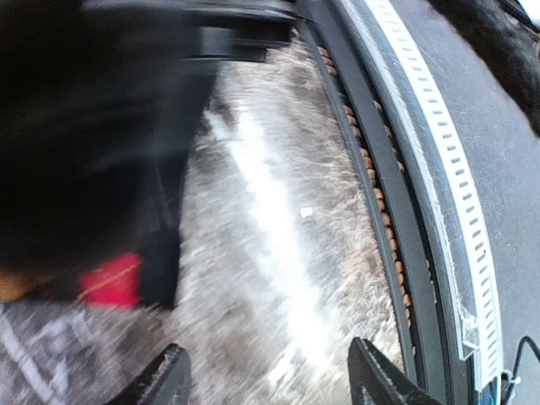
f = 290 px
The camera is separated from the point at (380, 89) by 198 mm.
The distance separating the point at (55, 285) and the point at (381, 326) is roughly 190 mm.
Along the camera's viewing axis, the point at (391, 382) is 61 mm out.
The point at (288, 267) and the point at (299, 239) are 17 mm apart.
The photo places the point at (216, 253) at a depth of 145 mm.
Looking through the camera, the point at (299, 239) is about 159 mm away.
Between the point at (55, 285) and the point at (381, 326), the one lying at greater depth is the point at (381, 326).
